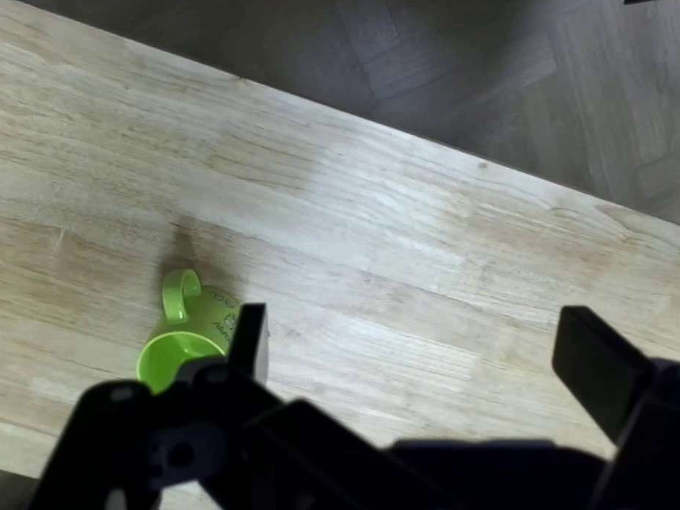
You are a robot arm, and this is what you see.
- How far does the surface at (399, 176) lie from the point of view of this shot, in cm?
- Roughly 50.4 cm from the viewpoint.
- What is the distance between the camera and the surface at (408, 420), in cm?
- Approximately 60.5 cm.
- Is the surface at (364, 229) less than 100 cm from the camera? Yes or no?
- Yes.
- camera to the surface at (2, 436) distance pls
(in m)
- Roughly 0.600 m from the viewpoint.
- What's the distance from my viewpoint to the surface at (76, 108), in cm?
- Approximately 47.2 cm.
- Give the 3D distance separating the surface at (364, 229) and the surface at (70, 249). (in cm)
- Straight line: 29.0 cm.
